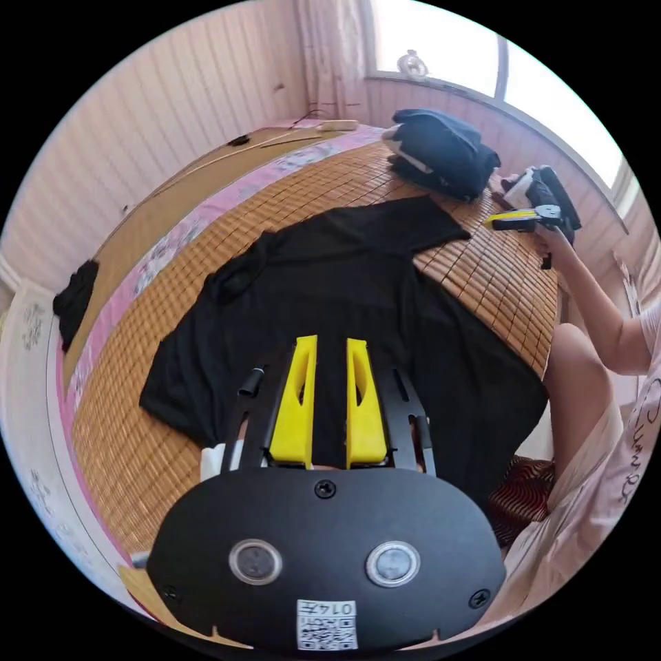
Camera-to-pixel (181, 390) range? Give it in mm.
261
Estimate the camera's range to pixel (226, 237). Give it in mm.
396
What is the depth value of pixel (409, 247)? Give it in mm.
340
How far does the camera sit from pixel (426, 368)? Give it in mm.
260
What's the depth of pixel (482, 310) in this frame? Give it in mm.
291
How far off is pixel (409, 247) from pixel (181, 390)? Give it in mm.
492
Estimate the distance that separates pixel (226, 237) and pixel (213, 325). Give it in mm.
245
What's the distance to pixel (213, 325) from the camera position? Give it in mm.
310
